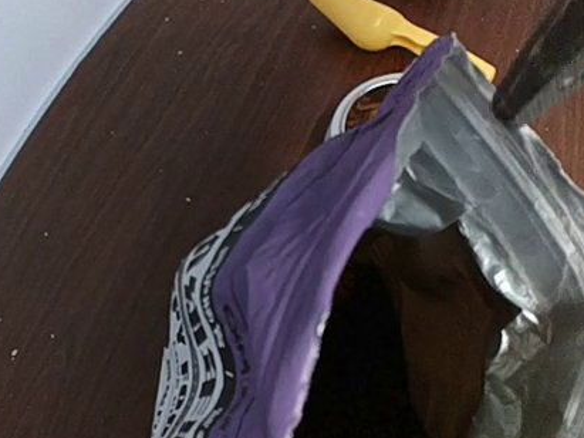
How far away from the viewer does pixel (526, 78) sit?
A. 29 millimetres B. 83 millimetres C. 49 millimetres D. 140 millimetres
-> B
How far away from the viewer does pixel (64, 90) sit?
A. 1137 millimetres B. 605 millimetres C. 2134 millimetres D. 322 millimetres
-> B
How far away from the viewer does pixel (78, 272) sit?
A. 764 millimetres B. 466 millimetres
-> B
